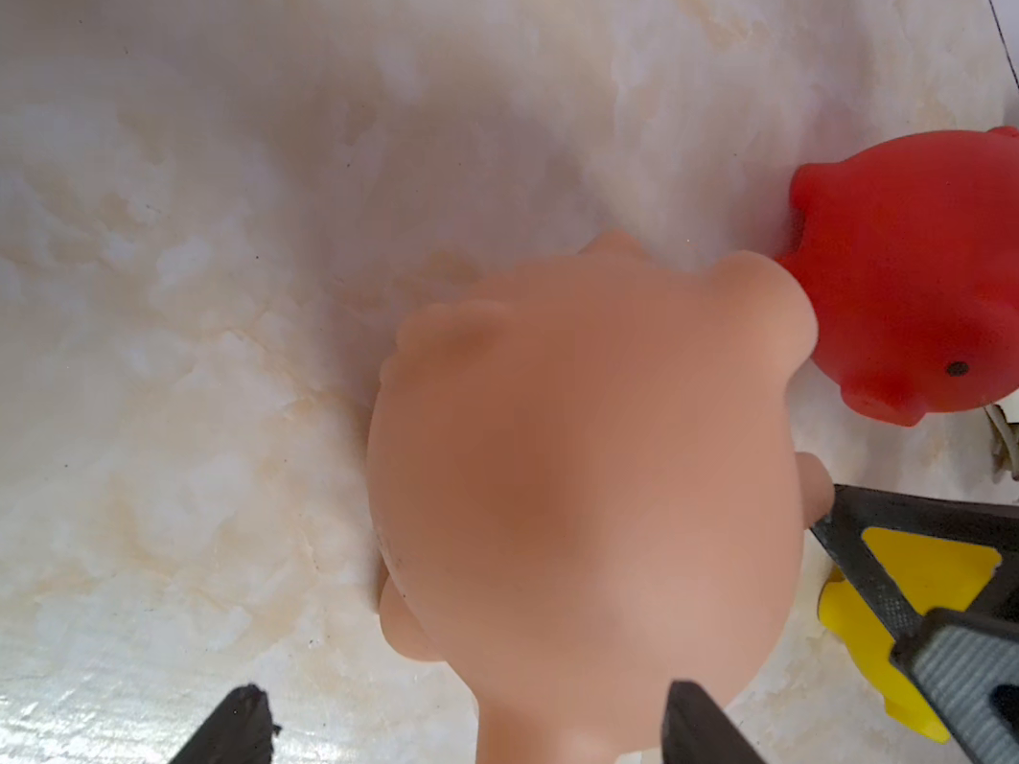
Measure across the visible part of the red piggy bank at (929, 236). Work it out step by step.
Real size ≈ 11.0 cm
Edges: (916, 134), (952, 412)
Size in pixels = √((952 − 916)² + (412 − 134)²) = 280 px
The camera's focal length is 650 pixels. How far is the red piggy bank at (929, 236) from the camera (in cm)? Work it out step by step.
Distance from the camera = focal length × real size ÷ size in pixels = 650 × 11.0 ÷ 280 = 25.5 cm
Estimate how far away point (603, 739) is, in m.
0.14
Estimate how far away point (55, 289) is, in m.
0.14
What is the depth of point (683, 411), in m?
0.12
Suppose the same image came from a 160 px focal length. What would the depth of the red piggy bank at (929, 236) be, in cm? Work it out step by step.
Distance from the camera = focal length × real size ÷ size in pixels = 160 × 11.0 ÷ 280 = 6.3 cm
